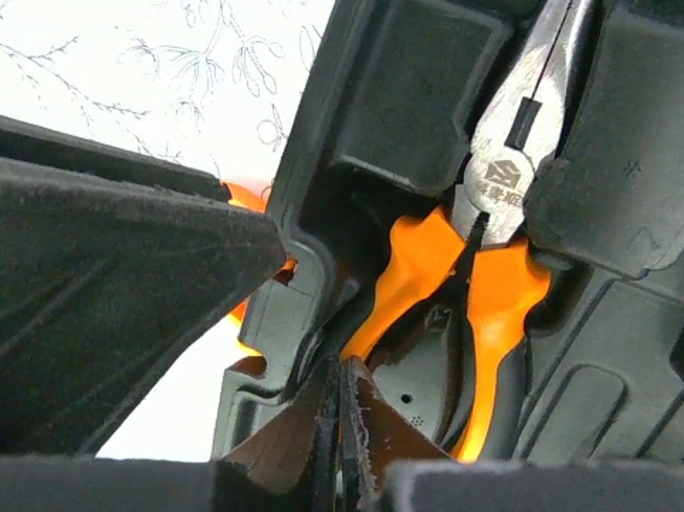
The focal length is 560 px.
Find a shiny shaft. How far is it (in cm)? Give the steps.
Pixel: (520, 128)
Opposite edges: (506, 80), (565, 108)
Size in the image = sqrt((565 - 506)^2 + (108 - 80)^2) = 65 px
True size: about 1.3 cm
Distance from the camera = focal length * true size / size in the image = 560 * 1.3 / 65 = 11.2 cm
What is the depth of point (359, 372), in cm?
12.8
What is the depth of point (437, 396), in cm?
15.1
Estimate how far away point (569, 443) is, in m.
0.155
